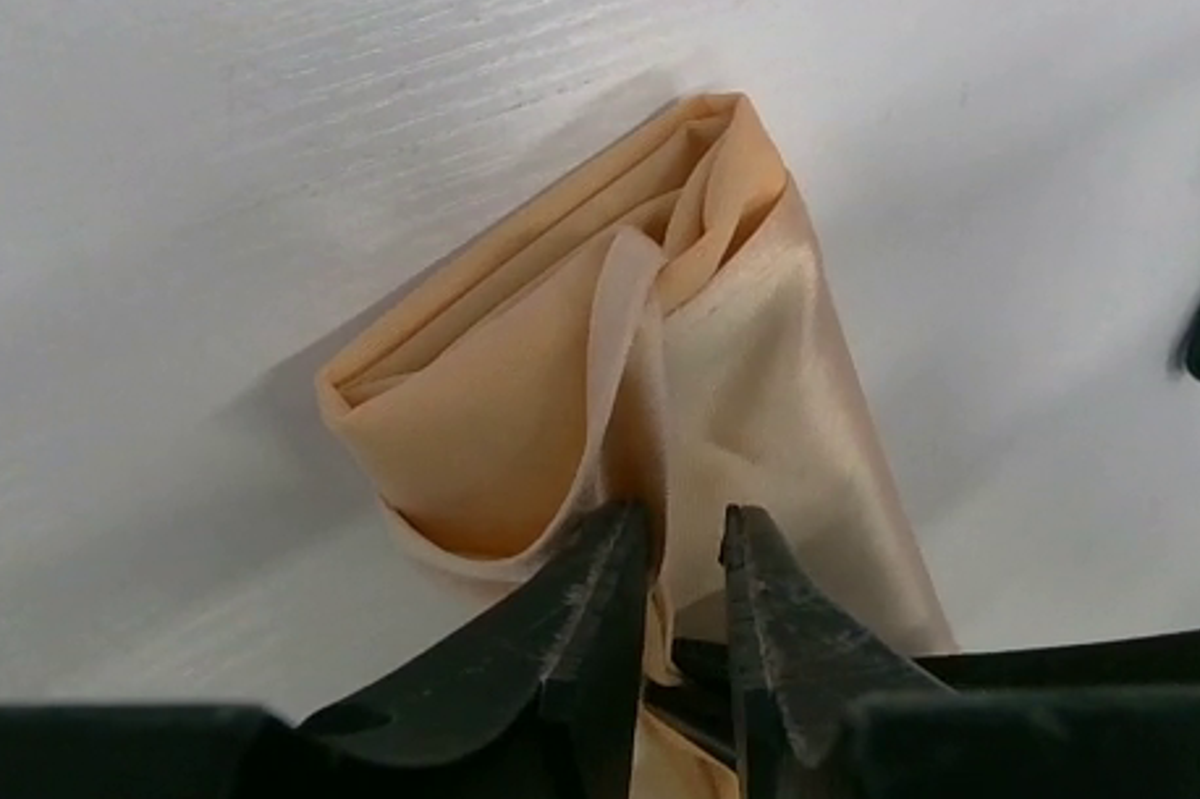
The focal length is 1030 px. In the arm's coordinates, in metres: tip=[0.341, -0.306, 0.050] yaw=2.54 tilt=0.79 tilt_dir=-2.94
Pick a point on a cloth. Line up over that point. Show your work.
Cloth: pixel (632, 341)
Where the gripper would land: (568, 441)
Error right in the image ≈ -0.005 m (measured parallel to the ground, though from here the point appears right of the landing spot)
Error up in the image ≈ 0.027 m
Image right, in the arm's axes = (cos(yaw), sin(yaw)) = (cos(2.54), sin(2.54)) = (-0.824, 0.566)
Image up, in the arm's axes = (-sin(yaw), cos(yaw)) = (-0.566, -0.824)
Move = error right × image right + error up × image up = -0.005 × (-0.824, 0.566) + 0.027 × (-0.566, -0.824) = (-0.011, -0.025) m
Goal = tip + move = (0.341, -0.306) + (-0.011, -0.025) = (0.330, -0.331) m
Length of the move = √((-0.011)² + (-0.025)²) = 0.027 m
Lined up before moving (within 0.02 m)? 0.027 ≥ 0.02, so no
